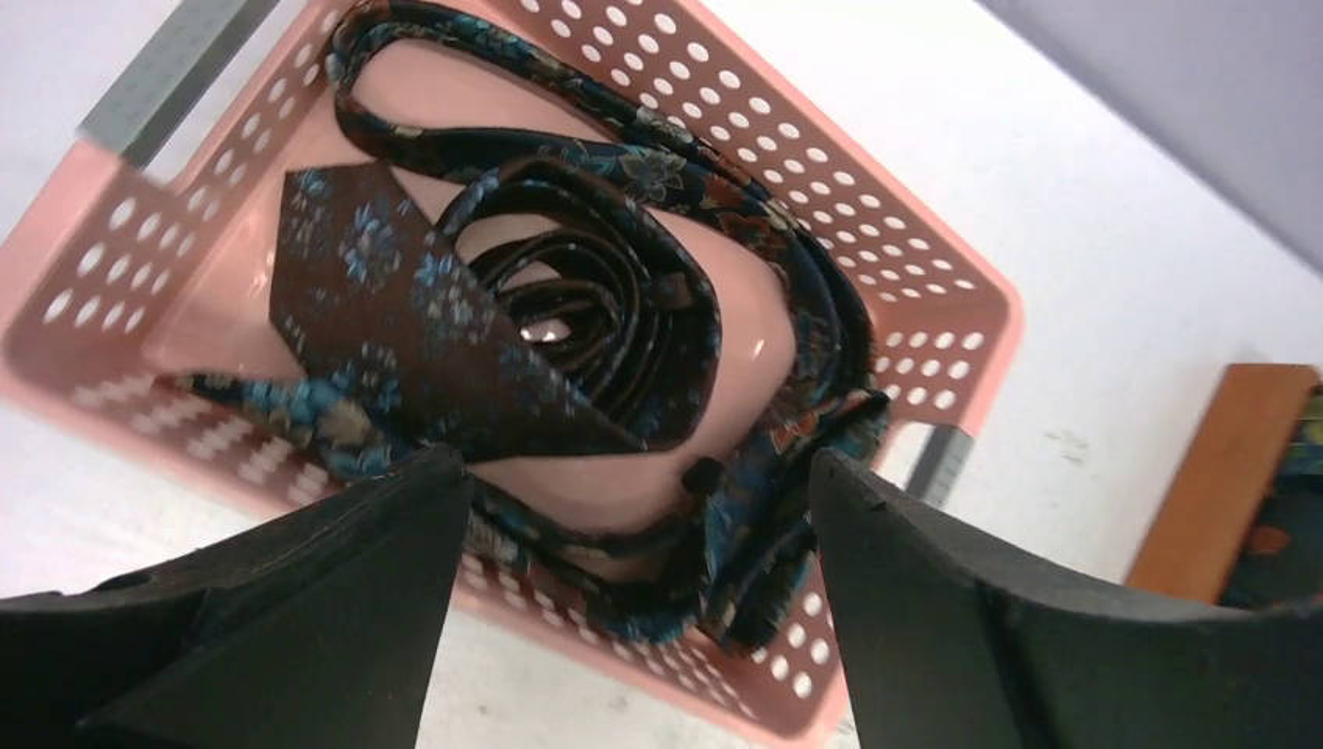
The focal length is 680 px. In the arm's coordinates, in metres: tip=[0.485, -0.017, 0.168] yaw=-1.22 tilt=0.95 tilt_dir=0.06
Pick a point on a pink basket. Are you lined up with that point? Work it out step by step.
Pink basket: at (134, 256)
Where the gripper would land, going straight down: (549, 434)
Error right in the image: about -0.122 m
Error up in the image: about 0.053 m
Image right, in the arm's axes = (cos(yaw), sin(yaw)) = (cos(-1.22), sin(-1.22)) = (0.344, -0.939)
Image up, in the arm's axes = (-sin(yaw), cos(yaw)) = (0.939, 0.344)
Move = error right * image right + error up * image up = -0.122 * (0.344, -0.939) + 0.053 * (0.939, 0.344) = (0.008, 0.133) m
New position = tip + move = (0.485, -0.017) + (0.008, 0.133) = (0.493, 0.116) m
Distance to move = sqrt(0.008^2 + 0.133^2) = 0.133 m
Lined up (within 0.02 m)? 0.133 >= 0.02, so no
